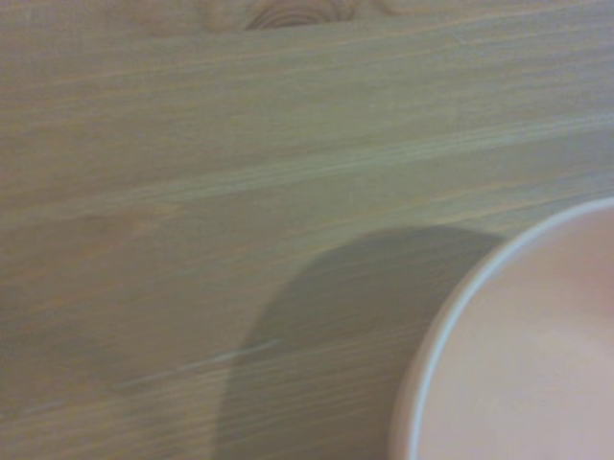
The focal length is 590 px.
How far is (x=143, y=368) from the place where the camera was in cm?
15.1

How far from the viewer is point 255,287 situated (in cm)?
16.1

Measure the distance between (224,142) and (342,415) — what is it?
0.083 metres

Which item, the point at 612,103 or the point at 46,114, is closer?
the point at 46,114

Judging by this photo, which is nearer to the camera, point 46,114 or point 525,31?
point 46,114

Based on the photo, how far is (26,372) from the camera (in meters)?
0.145

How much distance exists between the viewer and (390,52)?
7.29 inches

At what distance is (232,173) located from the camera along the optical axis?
16.6 cm

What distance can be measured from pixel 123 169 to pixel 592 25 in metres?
0.164

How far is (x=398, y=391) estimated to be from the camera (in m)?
0.164

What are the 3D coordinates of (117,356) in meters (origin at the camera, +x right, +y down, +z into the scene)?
(-0.047, 0.032, 0.150)

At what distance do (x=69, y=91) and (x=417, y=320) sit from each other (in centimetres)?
11.6

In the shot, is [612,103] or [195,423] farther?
[612,103]

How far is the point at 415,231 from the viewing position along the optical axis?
0.175 m

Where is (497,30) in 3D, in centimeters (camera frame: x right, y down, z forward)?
(6.3, -6.7, 19.6)

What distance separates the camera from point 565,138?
0.193 m

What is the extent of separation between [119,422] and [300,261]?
62mm
